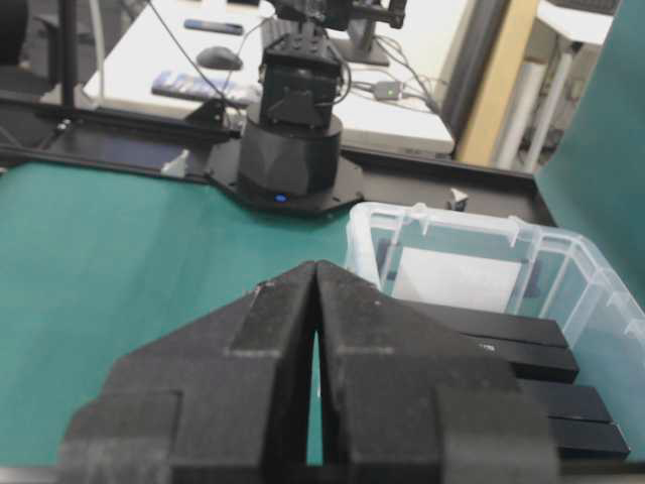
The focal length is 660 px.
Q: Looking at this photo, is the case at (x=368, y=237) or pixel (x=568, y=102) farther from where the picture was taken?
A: Pixel (x=568, y=102) is farther.
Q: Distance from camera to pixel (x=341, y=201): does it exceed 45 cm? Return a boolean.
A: True
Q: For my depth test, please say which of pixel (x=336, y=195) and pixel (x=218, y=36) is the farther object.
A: Pixel (x=218, y=36), it's more distant.
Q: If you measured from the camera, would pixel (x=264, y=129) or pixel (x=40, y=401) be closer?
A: Pixel (x=40, y=401), it seems.
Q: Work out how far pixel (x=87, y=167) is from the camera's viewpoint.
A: It's about 78 cm away.
